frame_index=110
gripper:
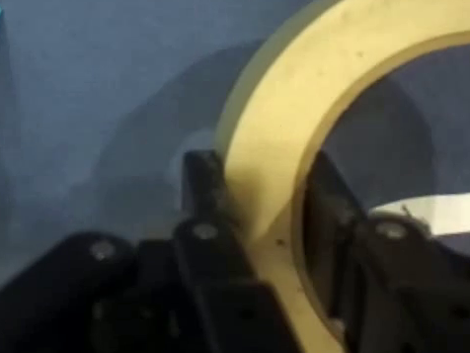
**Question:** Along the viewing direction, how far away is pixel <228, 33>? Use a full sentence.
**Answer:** Looking through the camera, pixel <228, 33> is about 241 mm away.

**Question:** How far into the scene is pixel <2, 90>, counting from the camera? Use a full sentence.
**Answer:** The distance between the lens and pixel <2, 90> is 236 mm.

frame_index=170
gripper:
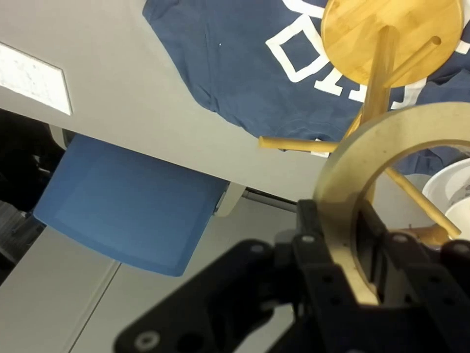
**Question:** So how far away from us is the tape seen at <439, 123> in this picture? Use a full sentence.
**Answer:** From the lens, the tape seen at <439, 123> is about 137 mm away.

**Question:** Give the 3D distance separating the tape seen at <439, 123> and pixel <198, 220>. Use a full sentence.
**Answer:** A straight line from the tape seen at <439, 123> to pixel <198, 220> would be 958 mm long.

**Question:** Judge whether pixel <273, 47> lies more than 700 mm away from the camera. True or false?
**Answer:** False

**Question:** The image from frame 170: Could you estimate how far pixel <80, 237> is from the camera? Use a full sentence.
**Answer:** Looking through the camera, pixel <80, 237> is about 1042 mm away.

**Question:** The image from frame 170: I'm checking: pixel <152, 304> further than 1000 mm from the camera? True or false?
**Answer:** True

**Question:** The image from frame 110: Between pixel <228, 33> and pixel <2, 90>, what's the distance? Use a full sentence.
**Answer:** The 3D distance between pixel <228, 33> and pixel <2, 90> comes to 79 mm.

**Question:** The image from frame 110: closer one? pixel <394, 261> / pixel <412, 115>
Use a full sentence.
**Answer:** Out of pixel <394, 261> and pixel <412, 115>, closest to the camera is pixel <394, 261>.

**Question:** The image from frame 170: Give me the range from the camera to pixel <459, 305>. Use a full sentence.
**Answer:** The distance between the lens and pixel <459, 305> is 83 mm.

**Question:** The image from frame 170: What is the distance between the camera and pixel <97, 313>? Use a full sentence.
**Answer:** Relative to the camera, pixel <97, 313> sits at a depth of 1768 mm.

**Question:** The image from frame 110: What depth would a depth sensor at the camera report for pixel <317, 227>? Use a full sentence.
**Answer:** The distance from the camera to pixel <317, 227> is 154 mm.

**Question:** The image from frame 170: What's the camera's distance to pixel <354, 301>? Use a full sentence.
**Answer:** The distance between the camera and pixel <354, 301> comes out to 87 mm.

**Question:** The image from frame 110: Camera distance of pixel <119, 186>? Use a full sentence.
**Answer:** In camera coordinates, pixel <119, 186> has a depth of 254 mm.

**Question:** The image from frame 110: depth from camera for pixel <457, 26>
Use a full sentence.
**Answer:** Seen from the camera, pixel <457, 26> lies at a depth of 151 mm.

